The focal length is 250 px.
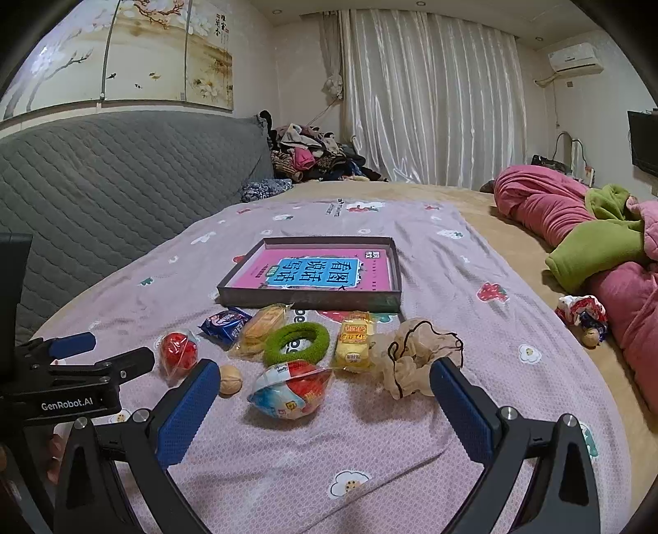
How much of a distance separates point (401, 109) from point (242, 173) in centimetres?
184.5

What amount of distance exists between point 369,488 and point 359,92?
9.568 feet

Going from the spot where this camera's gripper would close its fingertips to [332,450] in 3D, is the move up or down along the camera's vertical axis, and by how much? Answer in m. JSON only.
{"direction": "down", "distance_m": 0.098}

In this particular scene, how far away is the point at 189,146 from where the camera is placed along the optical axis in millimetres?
910

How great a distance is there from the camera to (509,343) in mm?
256

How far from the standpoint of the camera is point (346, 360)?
0.795ft

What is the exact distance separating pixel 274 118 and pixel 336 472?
113.35 inches

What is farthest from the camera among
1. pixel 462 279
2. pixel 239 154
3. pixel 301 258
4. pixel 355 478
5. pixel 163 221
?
pixel 239 154

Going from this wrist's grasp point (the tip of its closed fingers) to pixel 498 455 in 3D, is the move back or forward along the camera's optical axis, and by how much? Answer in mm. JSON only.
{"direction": "back", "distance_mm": 83}

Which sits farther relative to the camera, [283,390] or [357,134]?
[357,134]

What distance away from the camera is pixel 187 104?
104.4 cm

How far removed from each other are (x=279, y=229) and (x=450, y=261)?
18.36 inches

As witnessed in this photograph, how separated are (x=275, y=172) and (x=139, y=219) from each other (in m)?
1.312

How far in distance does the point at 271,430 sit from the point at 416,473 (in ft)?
0.427

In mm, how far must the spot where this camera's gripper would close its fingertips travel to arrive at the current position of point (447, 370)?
61

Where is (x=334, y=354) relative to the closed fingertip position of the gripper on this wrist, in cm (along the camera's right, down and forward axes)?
(0.8, 4.1, 15.5)

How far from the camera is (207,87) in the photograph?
45.05 inches

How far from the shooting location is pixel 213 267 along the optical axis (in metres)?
0.535

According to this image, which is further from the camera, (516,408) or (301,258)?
(301,258)

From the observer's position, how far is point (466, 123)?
2.001m

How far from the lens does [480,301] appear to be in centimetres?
34.7

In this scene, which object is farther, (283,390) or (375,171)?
(375,171)

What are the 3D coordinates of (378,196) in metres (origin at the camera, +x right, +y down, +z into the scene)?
(0.246, -0.423, 1.117)

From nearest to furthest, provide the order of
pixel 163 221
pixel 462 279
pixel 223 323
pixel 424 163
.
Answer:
pixel 223 323, pixel 462 279, pixel 163 221, pixel 424 163

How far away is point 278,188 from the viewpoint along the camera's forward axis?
1.403 metres

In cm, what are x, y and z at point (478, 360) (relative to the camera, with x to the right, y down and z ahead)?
(17.5, 8.5, 24.4)

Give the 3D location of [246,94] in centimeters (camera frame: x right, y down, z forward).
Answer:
(-69.2, -165.9, 162.1)
